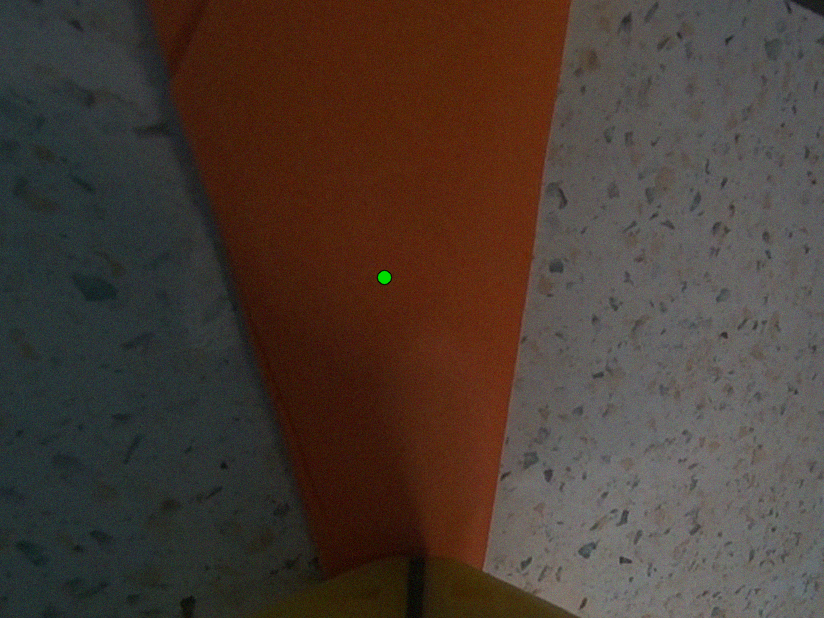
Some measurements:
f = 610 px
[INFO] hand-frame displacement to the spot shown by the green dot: left 0.4 centimeters; up 4.8 centimeters; forward 0.6 centimeters
